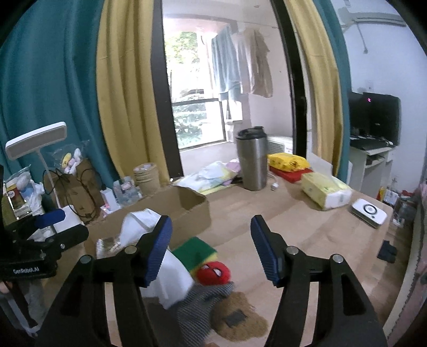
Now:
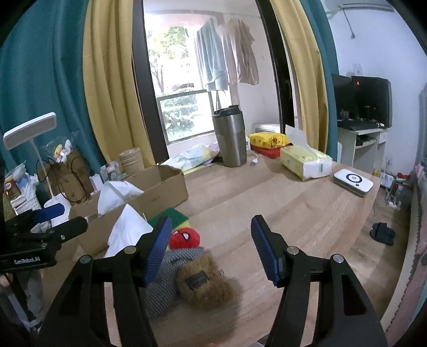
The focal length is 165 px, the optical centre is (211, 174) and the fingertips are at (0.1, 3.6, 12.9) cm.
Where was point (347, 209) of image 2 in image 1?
[362, 242]
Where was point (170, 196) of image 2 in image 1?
[194, 224]
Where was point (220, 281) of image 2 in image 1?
[256, 318]
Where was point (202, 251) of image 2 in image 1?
[233, 287]
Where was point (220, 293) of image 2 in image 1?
[257, 329]
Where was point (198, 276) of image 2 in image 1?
[235, 314]
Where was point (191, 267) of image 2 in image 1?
[226, 305]
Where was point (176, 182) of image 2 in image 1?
[200, 210]
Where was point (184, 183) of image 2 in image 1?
[208, 211]
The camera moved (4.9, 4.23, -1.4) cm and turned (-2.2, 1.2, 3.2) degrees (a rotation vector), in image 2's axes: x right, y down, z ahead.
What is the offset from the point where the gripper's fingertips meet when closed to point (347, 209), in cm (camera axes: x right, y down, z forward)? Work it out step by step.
Match in image 1: (362, 242)
Lens distortion: too large to triangulate
Estimated depth: about 21.7 cm
Right of the camera: about 24.5 cm
Down from the camera: about 6.4 cm
From the fingertips = (right, down, depth) - fingertips = (24.5, 6.4, 21.7) - (0.1, 3.6, 12.9) = (24.4, 2.8, 8.8) cm
Between the fingers? no
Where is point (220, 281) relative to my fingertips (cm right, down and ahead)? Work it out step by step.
Match in image 1: (256, 318)
Lens distortion: too large to triangulate
Estimated depth: about 15.2 cm
Right of the camera: about 1.0 cm
Down from the camera: about 11.7 cm
From the fingertips = (right, down, depth) - fingertips = (1.0, 11.7, 15.2) - (0.1, 3.6, 12.9) = (0.9, 8.1, 2.3) cm
Between the fingers? no
